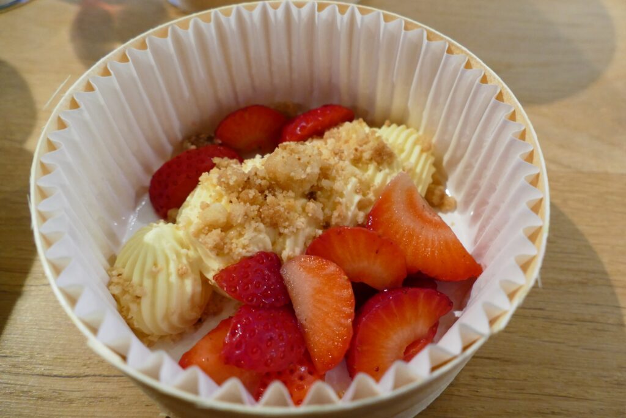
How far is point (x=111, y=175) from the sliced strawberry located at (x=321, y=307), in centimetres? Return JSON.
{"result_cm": 7.8}
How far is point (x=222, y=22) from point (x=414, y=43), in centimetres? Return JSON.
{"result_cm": 5.8}
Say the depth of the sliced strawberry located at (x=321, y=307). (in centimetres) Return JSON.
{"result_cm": 17.4}
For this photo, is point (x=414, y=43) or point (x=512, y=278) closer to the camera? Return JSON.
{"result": "point (x=512, y=278)"}
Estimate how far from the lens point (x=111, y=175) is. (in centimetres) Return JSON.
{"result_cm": 20.7}
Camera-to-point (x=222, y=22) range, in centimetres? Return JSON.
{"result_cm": 21.4}
